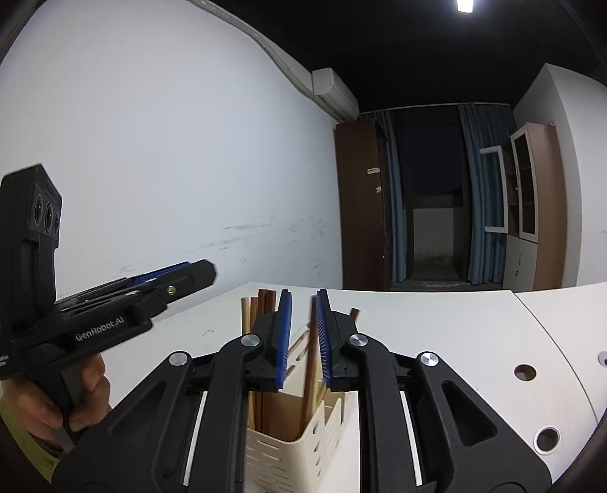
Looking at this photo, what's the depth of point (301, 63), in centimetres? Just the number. 173.6
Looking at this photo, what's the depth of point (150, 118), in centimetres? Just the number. 69.1
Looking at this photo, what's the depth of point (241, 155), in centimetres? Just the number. 116.6
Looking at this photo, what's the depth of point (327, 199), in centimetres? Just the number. 212.2
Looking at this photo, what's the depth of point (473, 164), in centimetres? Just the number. 223.7
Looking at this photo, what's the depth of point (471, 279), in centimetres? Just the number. 241.3
